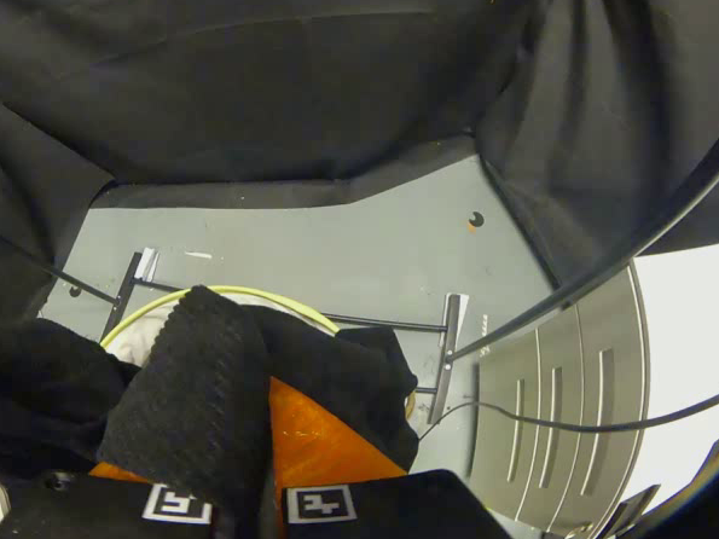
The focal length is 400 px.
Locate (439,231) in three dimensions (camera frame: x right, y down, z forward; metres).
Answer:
(0.223, -0.111, 1.056)

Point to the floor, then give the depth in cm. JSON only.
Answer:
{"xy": [318, 244], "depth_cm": 105.5}

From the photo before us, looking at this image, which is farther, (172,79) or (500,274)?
(500,274)

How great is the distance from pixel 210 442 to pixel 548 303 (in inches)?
15.63

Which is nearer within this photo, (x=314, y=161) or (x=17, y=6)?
(x=17, y=6)

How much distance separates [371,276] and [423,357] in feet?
0.896

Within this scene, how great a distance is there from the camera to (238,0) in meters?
0.561

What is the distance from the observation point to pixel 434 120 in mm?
996

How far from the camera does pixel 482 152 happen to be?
3.678ft

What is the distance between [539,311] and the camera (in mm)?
413

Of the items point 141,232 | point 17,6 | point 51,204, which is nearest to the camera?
point 17,6

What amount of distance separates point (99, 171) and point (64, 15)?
23.31 inches

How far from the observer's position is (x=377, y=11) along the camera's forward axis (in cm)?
63.4

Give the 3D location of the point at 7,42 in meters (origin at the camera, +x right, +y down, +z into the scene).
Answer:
(-0.724, -0.549, 0.432)

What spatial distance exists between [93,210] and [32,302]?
0.474 meters

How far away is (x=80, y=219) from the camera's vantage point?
0.974 m

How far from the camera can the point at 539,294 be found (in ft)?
3.191

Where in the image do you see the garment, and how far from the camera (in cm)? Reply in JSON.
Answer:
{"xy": [196, 388], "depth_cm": 9.2}

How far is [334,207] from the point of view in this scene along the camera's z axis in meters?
1.096
